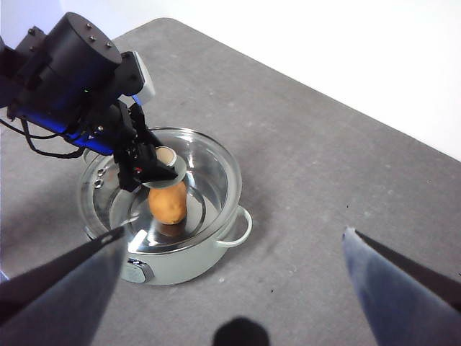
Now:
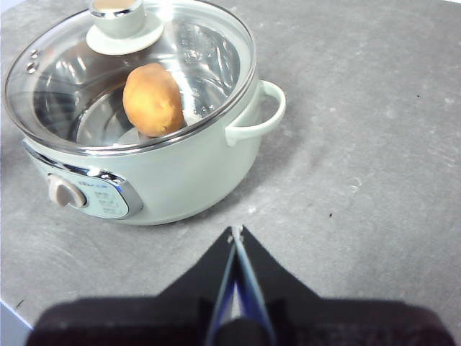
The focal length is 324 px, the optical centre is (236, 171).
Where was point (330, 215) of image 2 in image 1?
[272, 291]
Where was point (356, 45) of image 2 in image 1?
[314, 155]
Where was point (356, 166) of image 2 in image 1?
[295, 256]
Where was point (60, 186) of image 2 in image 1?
hidden
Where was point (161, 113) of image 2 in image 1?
[173, 212]
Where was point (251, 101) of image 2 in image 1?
[231, 221]
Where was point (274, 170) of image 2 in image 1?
[241, 251]
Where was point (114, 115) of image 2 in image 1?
[136, 199]
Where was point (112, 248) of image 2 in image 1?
[125, 296]
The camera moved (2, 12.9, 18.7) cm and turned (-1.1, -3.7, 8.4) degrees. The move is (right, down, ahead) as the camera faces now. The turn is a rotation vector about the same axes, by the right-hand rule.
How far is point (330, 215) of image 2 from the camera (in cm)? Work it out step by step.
Match in image 1: (272, 291)
Lens distortion: small
With the camera's turn undone = (272, 291) rotated by (1.1, 3.7, -8.4) degrees = (310, 277)
Disparity in y = 277 − 215 = 62 px
Pixels from centre = 277 − 171 = 106 px
Depth = (focal length × move down − pixels from centre × move ahead) ÷ disparity = (324 × 12.9 − 106 × 18.7) ÷ 62 = (4179.6 − 1982.2) ÷ 62 = 2197.4 ÷ 62 = 35.4 cm
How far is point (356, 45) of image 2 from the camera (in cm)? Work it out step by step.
Match in image 1: (314, 155)
Lens distortion: small
With the camera's turn undone = (314, 155) rotated by (1.1, 3.7, -8.4) degrees = (333, 135)
Disparity in y = 135 − 45 = 90 px
Pixels from centre = 135 − 171 = -36 px
Depth = (focal length × move down − pixels from centre × move ahead) ÷ disparity = (324 × 12.9 − (-36) × 18.7) ÷ 90 = (4179.6 − (-673.2)) ÷ 90 = 4852.8 ÷ 90 = 53.9 cm
